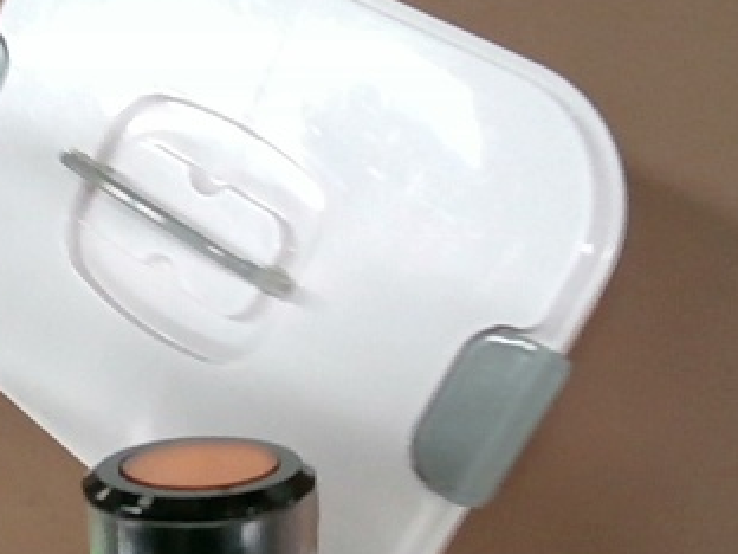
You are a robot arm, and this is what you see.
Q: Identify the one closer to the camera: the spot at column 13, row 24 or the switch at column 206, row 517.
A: Pretty sure it's the switch at column 206, row 517.
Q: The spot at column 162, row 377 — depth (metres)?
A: 0.393 m or so.
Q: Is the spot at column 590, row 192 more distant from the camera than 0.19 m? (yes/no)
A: yes
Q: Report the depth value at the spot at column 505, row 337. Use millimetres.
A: Estimated at 333 mm.
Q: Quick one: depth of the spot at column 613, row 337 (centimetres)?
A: The camera is 47.2 cm from the spot at column 613, row 337.
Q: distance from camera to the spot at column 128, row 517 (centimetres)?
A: 12.0 cm or so.
